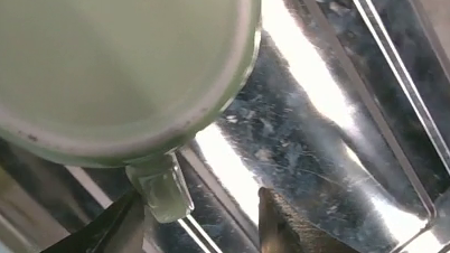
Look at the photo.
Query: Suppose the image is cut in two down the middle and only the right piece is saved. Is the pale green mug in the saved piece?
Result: No
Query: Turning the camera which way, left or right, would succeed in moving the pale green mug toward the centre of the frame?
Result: Left
